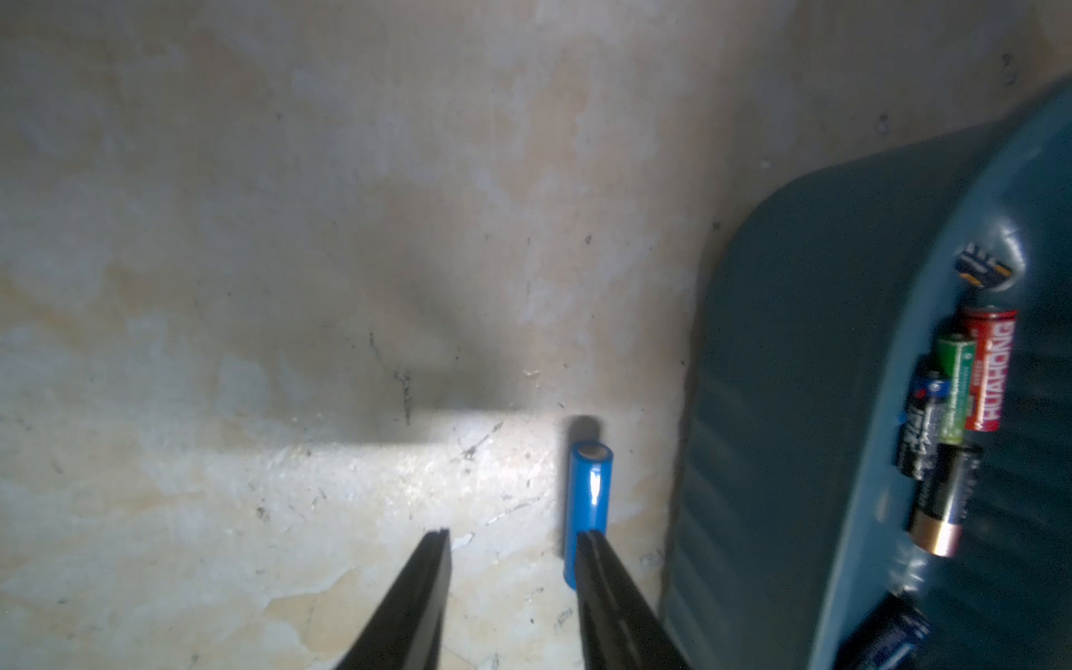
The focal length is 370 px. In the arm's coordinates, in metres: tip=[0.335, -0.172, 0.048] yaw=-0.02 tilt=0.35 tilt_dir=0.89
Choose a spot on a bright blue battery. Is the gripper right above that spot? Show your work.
Bright blue battery: at (589, 454)
Where the gripper would land: (504, 474)
Offset right in the image ≈ 0.027 m
Offset up in the image ≈ 0.009 m
Image right, in the arm's axes = (cos(yaw), sin(yaw)) = (cos(-0.02), sin(-0.02)) = (1.000, -0.020)
Image up, in the arm's axes = (-sin(yaw), cos(yaw)) = (0.020, 1.000)
Move = offset right × image right + offset up × image up = 0.027 × (1.000, -0.020) + 0.009 × (0.020, 1.000) = (0.027, 0.008) m
New position = tip + move = (0.335, -0.172) + (0.027, 0.008) = (0.362, -0.164) m
Distance to move = √(0.027² + 0.008²) = 0.028 m
Lined up (within 0.02 m)? 0.028 ≥ 0.02, so no
